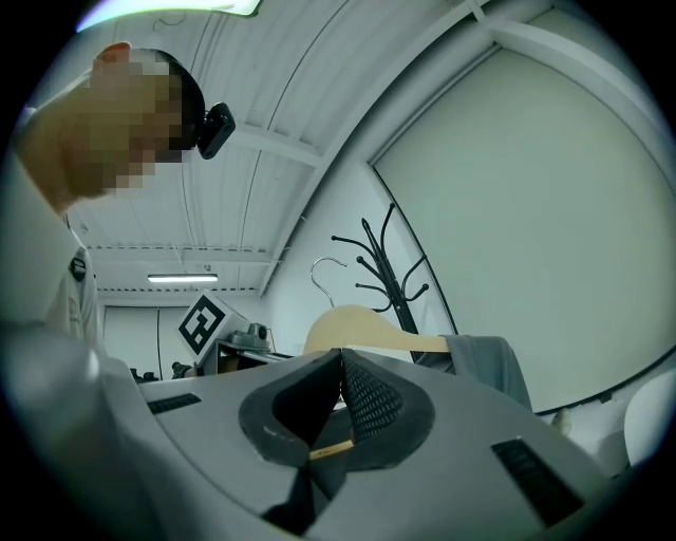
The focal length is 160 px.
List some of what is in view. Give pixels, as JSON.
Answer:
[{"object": "grey garment", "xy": [487, 365]}]

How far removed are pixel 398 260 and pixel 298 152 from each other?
4.131ft

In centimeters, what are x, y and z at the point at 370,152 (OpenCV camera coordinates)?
(28.4, -107.3, 126.0)

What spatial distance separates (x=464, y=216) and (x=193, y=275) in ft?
11.386

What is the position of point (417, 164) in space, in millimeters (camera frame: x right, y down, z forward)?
(578, -776, 981)

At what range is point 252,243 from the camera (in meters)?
2.506

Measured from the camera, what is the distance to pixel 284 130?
1140 mm

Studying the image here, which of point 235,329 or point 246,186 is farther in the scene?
point 246,186

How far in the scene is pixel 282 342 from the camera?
2.994m

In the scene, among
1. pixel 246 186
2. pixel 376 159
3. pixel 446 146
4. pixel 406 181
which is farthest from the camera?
pixel 246 186

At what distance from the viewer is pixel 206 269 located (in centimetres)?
267.0

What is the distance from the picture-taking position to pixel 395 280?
59.5 centimetres

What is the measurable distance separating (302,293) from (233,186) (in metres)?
1.575

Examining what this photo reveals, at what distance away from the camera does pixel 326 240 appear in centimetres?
163.4

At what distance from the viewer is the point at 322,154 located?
4.298 ft

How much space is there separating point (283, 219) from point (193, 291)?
11.060 ft

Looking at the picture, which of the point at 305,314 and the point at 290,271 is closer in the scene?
the point at 305,314

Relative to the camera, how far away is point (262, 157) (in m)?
1.314
